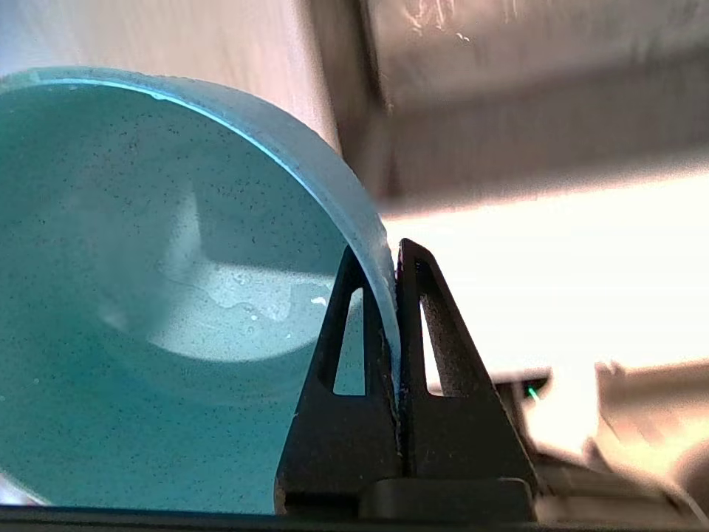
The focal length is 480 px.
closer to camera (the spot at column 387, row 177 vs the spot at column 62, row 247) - the spot at column 62, row 247
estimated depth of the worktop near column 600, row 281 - 0.262 m
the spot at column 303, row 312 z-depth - 0.182 m
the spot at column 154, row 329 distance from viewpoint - 0.189 m
